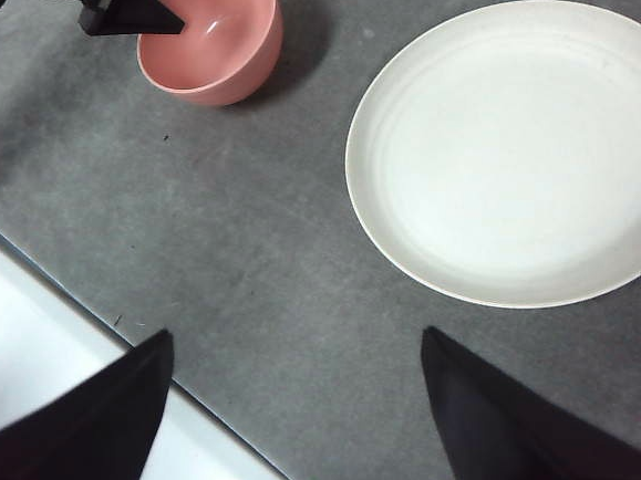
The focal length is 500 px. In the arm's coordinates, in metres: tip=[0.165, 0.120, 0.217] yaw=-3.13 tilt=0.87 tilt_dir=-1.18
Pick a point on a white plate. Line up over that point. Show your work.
White plate: pixel (494, 148)
Spot straight below the gripper: (428, 404)
Error right in the picture ~ 0.058 m
Error up in the picture ~ 0.152 m
Picture right, in the arm's axes = (cos(yaw), sin(yaw)) = (cos(-3.13), sin(-3.13)) = (-1.000, -0.012)
Picture up, in the arm's axes = (-sin(yaw), cos(yaw)) = (0.012, -1.000)
Move = error right * picture right + error up * picture up = 0.058 * (-1.000, -0.012) + 0.152 * (0.012, -1.000) = (-0.056, -0.153) m
New position = tip + move = (0.165, 0.120) + (-0.056, -0.153) = (0.109, -0.033) m
Length of the move = sqrt((-0.056)**2 + (-0.153)**2) = 0.163 m
Lined up before moving (within 0.02 m)? 0.163 >= 0.02, so no
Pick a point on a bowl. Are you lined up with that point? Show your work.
Bowl: pixel (224, 54)
Spot straight below the gripper: (428, 404)
Error right in the picture ~ -0.140 m
Error up in the picture ~ 0.283 m
Picture right, in the arm's axes = (cos(yaw), sin(yaw)) = (cos(-3.13), sin(-3.13)) = (-1.000, -0.012)
Picture up, in the arm's axes = (-sin(yaw), cos(yaw)) = (0.012, -1.000)
Move = error right * picture right + error up * picture up = -0.140 * (-1.000, -0.012) + 0.283 * (0.012, -1.000) = (0.143, -0.281) m
New position = tip + move = (0.165, 0.120) + (0.143, -0.281) = (0.308, -0.161) m
Length of the move = sqrt(0.143**2 + (-0.281)**2) = 0.315 m
Lined up (within 0.02 m)? 0.315 >= 0.02, so no
